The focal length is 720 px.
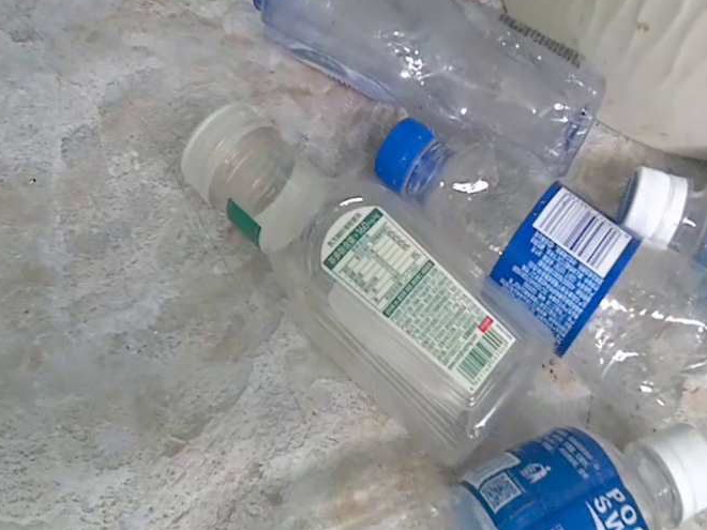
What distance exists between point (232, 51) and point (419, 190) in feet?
0.413

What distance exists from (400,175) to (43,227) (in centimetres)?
16.0

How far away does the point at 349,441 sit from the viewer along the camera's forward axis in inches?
11.94

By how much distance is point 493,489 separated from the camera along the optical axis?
0.807 ft

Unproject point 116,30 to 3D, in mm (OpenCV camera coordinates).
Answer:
(-115, -109, 369)

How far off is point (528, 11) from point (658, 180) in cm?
10.9

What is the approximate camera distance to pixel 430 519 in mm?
293

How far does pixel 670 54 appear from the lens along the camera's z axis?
288 mm

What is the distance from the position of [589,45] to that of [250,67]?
164mm

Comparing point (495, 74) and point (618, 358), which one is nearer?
point (618, 358)

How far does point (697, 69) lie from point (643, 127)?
0.052 meters

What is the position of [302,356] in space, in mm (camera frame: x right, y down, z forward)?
(-20, 37, 315)

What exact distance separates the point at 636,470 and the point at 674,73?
156 millimetres

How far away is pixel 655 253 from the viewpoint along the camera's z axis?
0.899 ft

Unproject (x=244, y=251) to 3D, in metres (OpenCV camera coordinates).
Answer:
(-0.047, -0.006, 0.331)

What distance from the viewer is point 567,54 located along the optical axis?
31.0 centimetres

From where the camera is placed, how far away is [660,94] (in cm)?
31.0

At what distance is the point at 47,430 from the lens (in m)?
0.305

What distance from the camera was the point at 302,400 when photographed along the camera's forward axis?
0.309m
